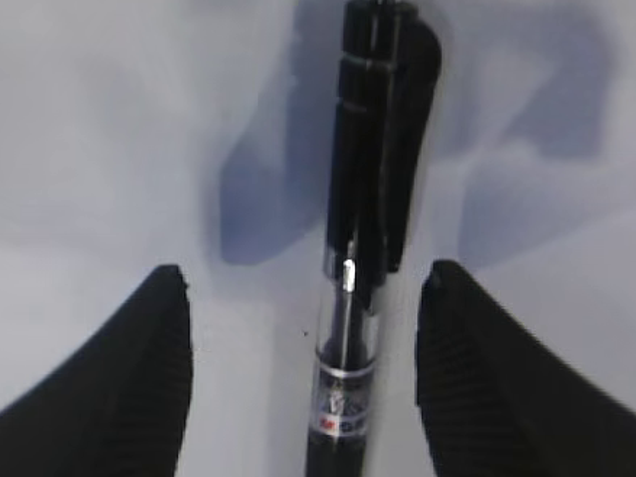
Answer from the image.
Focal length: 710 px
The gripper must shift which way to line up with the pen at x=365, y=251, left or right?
right
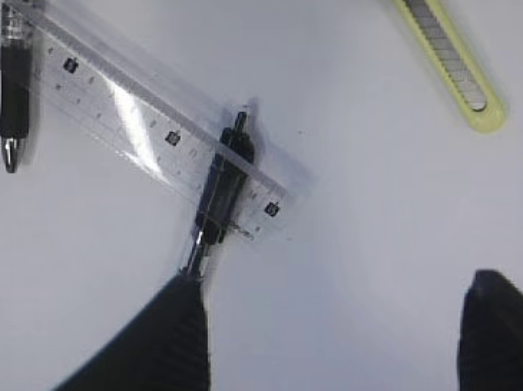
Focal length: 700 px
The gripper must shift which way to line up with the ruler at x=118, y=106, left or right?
left
